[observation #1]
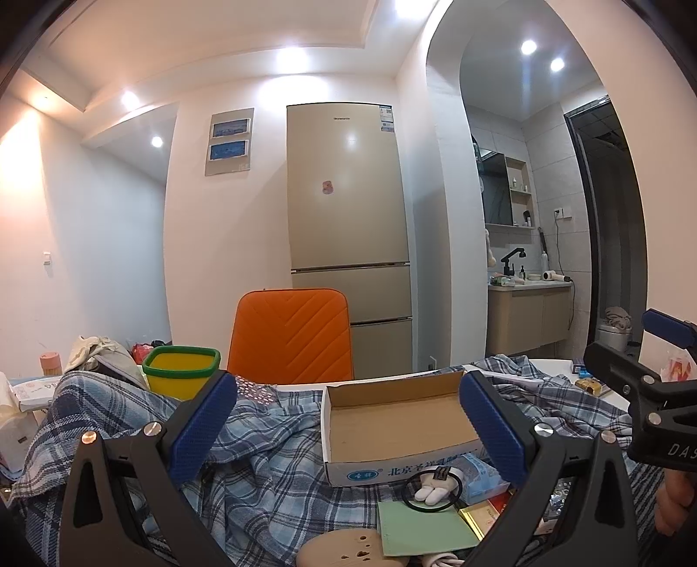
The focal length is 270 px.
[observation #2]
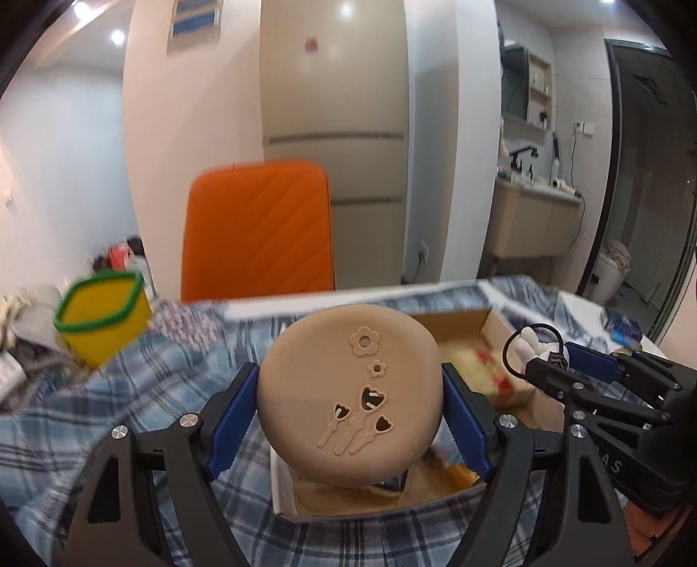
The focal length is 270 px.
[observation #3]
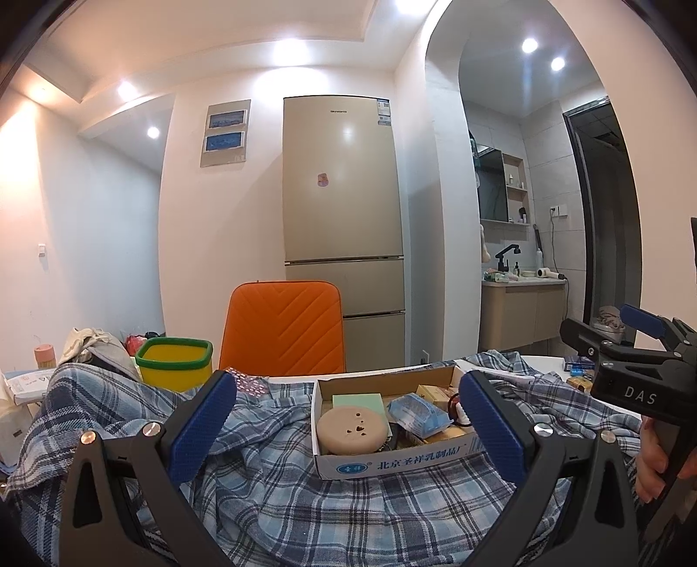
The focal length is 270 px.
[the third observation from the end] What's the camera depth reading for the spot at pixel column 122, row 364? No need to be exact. 0.33m
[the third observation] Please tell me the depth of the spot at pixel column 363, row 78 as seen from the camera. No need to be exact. 1.53m
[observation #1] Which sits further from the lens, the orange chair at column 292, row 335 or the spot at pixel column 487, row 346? The spot at pixel column 487, row 346
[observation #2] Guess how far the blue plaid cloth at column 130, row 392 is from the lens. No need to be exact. 0.18m
